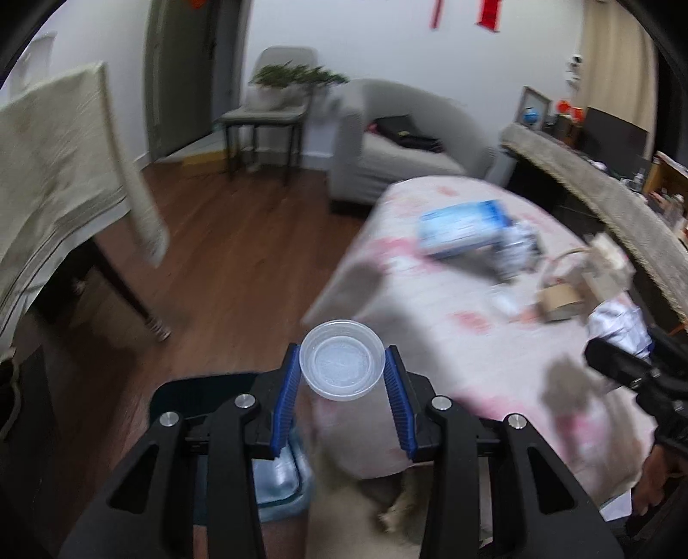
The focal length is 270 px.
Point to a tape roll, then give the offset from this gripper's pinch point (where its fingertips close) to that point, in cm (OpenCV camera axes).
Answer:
[559, 298], offset (18.3, -2.4, 3.6)

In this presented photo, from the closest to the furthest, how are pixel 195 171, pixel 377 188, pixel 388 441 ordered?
1. pixel 388 441
2. pixel 377 188
3. pixel 195 171

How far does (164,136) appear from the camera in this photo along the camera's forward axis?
1.572 metres

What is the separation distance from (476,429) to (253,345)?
0.706 m

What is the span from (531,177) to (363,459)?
1715 millimetres

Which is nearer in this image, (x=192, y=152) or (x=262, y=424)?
(x=262, y=424)

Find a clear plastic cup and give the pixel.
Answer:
[341,366]

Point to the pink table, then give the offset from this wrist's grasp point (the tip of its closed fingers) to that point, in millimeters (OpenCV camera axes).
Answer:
(452, 344), offset (68, 1, 19)

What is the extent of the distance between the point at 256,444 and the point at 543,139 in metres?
1.640

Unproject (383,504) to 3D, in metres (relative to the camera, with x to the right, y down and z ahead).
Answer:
(0.095, 0.493, 0.439)

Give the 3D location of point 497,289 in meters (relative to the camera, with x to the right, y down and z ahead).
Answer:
(0.131, 0.004, 0.195)

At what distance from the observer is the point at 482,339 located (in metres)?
0.155

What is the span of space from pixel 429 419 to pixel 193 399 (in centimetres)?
42.6

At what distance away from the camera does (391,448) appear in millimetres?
178

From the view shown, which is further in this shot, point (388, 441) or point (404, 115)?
point (404, 115)

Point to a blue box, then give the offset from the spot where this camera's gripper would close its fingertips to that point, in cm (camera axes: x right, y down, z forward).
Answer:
(462, 227), offset (9.5, -8.0, 5.8)

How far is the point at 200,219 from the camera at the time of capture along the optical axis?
1.078 m

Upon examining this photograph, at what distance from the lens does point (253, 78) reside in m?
0.942

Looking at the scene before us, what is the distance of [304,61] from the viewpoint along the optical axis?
1.066 meters

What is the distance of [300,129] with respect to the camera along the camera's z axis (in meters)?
1.355

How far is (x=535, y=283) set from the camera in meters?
0.214
